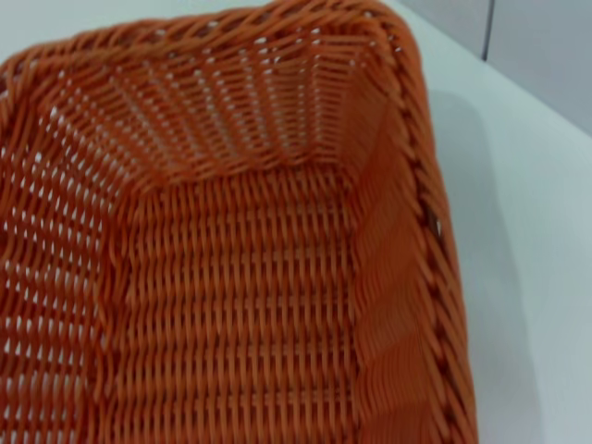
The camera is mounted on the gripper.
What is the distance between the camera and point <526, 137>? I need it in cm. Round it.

About 33 cm.

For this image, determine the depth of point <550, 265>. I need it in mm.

About 301 mm.

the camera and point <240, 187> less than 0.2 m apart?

No.

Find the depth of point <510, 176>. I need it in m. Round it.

About 0.32 m.

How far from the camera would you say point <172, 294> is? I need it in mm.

About 323 mm.

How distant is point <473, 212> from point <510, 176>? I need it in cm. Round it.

About 3 cm.

